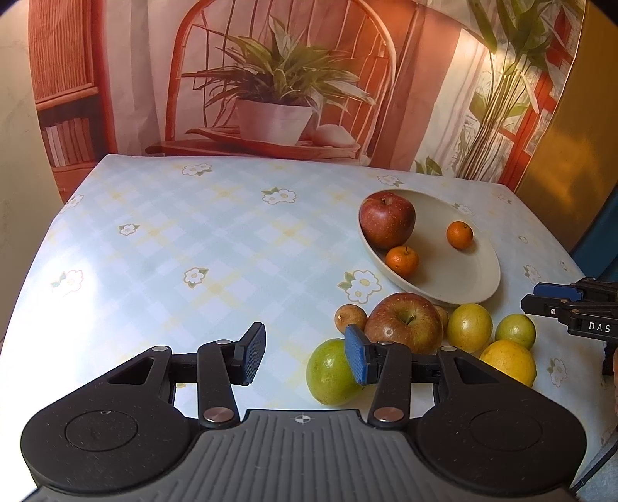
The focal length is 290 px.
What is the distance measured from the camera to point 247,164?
1.371 feet

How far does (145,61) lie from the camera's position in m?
0.356

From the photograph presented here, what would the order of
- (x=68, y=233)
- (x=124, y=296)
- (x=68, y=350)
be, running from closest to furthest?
(x=68, y=350)
(x=124, y=296)
(x=68, y=233)

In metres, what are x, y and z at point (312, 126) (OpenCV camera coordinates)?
(0.019, -0.255, 0.504)

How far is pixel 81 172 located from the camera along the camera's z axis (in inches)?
18.52

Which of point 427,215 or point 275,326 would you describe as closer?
point 275,326

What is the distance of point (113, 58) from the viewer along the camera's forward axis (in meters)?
0.329

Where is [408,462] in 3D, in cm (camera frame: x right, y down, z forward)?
(2.1, 4.0, 4.4)

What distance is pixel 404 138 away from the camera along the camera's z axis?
1.820ft

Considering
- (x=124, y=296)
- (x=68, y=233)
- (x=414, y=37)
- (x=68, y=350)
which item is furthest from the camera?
(x=414, y=37)

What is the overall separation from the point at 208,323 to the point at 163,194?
0.204m

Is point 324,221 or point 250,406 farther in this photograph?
point 324,221

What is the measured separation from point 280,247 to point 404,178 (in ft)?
0.961

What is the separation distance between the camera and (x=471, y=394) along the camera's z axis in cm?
6.1

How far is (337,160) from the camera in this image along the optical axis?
0.565 m

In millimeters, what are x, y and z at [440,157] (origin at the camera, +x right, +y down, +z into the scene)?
(325, -247, 600)

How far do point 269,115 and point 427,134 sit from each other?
343 millimetres

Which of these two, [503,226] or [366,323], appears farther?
[503,226]

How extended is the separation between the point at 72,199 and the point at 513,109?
0.901 m

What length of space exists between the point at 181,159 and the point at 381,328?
1.273 feet

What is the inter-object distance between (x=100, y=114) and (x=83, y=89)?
0.070 m

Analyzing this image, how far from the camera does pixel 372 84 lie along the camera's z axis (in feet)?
1.486

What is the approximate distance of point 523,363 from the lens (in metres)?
0.182
